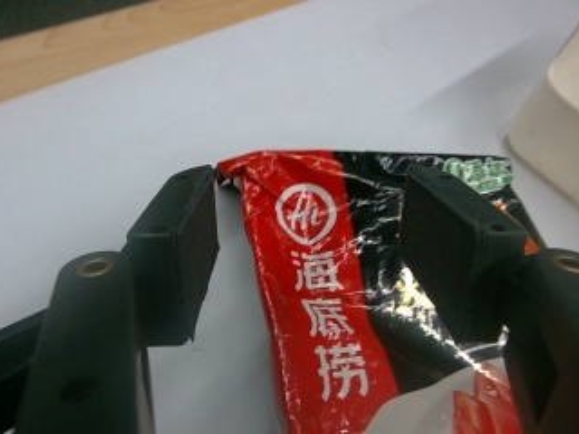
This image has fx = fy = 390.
Measured from the camera, the surface at 245,402 is 15 centimeters away.
Of the red-and-black hotpot packet at pixel 328,299 and the surface at 84,33, the one in front from the camera's view is the red-and-black hotpot packet at pixel 328,299.
Comparing how far the surface at 364,273 and the surface at 328,147 are from the camera, the farther is the surface at 328,147.
Between the surface at 456,275 and the surface at 142,149, the greater distance from the camera belongs to the surface at 142,149.
The Euclidean distance from the red-and-black hotpot packet at pixel 328,299 to the surface at 413,304 measures 3 centimeters.
The camera depth at the surface at 413,304 is 15 centimeters.
